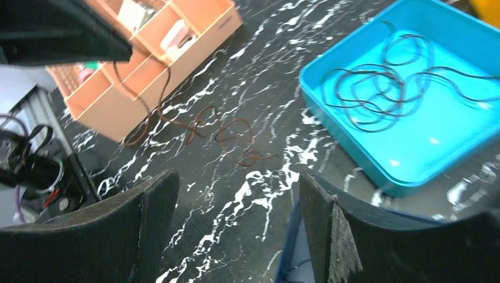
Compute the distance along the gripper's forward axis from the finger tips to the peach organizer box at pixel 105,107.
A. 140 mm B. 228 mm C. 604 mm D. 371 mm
B. 228 mm
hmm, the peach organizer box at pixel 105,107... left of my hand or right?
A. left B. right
A. left
